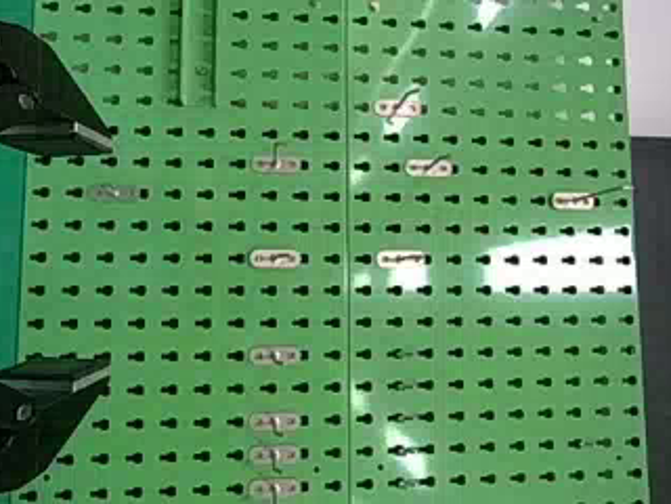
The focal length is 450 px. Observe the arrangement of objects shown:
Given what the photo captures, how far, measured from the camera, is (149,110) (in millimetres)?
711

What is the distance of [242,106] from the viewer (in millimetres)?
752

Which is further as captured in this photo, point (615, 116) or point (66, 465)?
point (615, 116)

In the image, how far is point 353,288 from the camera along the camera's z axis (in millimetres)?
738

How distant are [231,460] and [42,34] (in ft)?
2.44

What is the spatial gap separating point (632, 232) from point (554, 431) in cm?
37.4

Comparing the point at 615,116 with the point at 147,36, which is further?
the point at 615,116

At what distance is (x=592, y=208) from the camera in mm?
817

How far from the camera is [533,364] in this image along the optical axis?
0.78 metres

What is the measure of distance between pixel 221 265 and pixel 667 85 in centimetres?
100.3

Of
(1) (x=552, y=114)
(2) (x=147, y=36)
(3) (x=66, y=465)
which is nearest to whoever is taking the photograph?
(3) (x=66, y=465)

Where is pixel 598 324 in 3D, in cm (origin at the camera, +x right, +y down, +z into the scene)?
(44.9, 12.4, 80.4)

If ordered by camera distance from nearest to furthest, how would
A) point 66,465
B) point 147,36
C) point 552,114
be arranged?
point 66,465 → point 147,36 → point 552,114

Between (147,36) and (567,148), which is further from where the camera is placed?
(567,148)

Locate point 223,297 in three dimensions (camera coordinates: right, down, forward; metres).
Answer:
(-0.178, 0.071, 0.705)

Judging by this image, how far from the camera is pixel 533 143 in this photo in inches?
32.71

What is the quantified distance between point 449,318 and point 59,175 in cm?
66.7

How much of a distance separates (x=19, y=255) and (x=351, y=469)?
61.7 cm

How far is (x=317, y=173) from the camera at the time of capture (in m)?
0.74

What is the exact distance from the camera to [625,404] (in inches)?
31.37

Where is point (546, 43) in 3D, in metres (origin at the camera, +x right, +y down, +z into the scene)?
(0.372, -0.370, 0.829)

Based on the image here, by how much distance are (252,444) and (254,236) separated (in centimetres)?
32.6

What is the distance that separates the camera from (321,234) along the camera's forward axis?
0.74 meters
